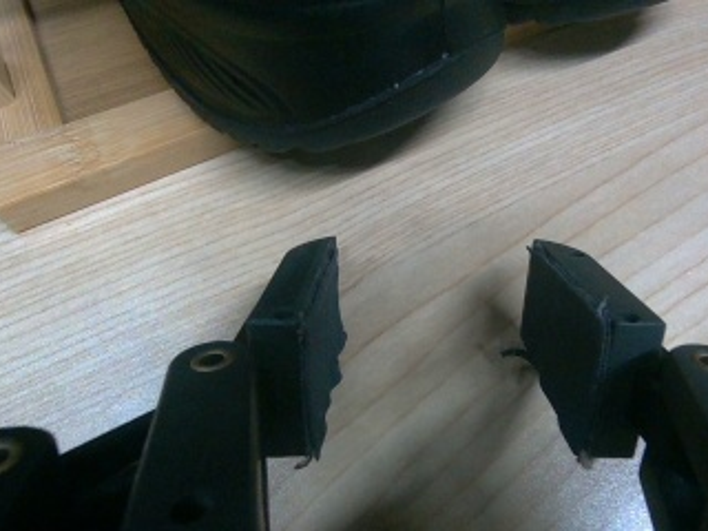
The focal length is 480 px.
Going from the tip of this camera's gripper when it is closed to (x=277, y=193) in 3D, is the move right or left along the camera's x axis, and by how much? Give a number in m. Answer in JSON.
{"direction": "left", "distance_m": 0.038}

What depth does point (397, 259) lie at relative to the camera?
0.390 feet

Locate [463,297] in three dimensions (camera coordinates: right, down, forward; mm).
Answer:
(26, 8, 113)

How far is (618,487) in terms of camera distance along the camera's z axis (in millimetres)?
90

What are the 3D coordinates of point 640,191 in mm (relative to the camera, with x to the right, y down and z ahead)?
(79, -20, 126)

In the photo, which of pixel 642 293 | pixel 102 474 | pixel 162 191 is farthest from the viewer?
pixel 162 191

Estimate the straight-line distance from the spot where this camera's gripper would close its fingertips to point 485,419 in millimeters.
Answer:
34

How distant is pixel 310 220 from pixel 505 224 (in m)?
0.051

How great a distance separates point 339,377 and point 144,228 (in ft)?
0.214

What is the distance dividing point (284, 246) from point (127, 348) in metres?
0.042

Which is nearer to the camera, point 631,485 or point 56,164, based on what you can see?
point 631,485

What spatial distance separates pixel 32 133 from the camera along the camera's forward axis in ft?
0.434

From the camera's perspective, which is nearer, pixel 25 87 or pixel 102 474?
pixel 102 474

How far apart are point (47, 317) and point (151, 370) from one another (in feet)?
0.098

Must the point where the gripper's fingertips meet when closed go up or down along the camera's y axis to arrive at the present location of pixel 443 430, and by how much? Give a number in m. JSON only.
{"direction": "down", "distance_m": 0.032}

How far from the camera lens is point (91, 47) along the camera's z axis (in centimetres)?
15.7

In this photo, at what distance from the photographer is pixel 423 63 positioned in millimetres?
103

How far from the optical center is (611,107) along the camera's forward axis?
0.465 ft

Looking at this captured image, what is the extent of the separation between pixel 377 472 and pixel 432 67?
8.6cm

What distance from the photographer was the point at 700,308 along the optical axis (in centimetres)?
10.8

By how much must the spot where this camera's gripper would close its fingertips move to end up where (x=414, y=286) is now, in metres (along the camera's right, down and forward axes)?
(-0.003, 0.003, 0.004)

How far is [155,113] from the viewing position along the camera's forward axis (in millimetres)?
133

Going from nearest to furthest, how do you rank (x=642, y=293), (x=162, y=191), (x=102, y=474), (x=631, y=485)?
(x=102, y=474) → (x=631, y=485) → (x=642, y=293) → (x=162, y=191)

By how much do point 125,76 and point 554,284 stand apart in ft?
0.451

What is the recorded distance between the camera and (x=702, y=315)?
0.351 feet

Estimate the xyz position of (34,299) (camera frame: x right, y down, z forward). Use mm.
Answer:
(-75, 8, 118)
